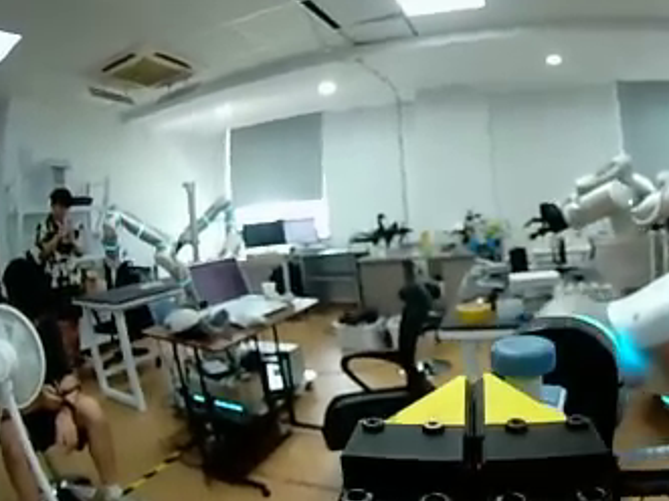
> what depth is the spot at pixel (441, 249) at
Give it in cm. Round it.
Depth: 399cm.
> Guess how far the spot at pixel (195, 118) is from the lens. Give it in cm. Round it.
Looks like 503cm.
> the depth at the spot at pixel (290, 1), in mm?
Somewhere near 2574mm.
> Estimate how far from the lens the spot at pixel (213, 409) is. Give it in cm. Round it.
It's 179cm away.
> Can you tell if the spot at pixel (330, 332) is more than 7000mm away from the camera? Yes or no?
no
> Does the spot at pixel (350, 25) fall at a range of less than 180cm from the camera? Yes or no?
no
